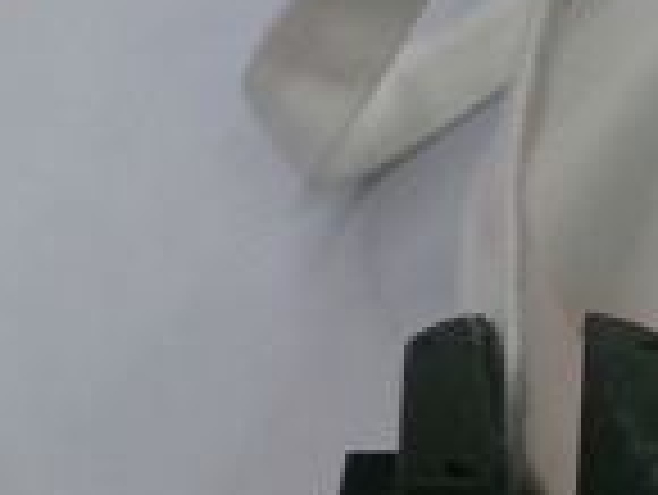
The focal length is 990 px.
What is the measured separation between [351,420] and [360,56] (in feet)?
0.25

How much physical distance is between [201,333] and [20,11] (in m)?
0.13

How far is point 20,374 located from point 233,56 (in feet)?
0.33

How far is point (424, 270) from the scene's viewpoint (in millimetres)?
222

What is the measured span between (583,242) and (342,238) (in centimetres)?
7.5

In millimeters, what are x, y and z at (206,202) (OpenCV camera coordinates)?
(-30, -11, 255)

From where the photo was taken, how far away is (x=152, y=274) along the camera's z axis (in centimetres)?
25.2

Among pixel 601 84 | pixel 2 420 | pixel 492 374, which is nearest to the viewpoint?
pixel 492 374

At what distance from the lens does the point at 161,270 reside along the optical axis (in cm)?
25.2

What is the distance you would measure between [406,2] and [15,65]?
0.16 meters

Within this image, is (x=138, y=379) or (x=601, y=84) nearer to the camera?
(x=601, y=84)

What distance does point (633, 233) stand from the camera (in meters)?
0.17

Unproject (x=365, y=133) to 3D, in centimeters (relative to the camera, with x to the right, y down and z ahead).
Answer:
(0.9, -2.5, 22.9)

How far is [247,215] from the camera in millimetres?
248

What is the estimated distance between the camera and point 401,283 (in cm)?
22.3

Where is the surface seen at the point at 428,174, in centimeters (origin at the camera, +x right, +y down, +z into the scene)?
(2.4, -1.7, 23.3)

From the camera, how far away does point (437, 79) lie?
0.23m

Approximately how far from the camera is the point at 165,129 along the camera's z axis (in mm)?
271

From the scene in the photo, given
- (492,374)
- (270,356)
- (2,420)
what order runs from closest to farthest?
1. (492,374)
2. (270,356)
3. (2,420)

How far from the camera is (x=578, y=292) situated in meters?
0.17

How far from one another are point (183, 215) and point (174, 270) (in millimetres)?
15

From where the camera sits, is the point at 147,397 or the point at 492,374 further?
the point at 147,397
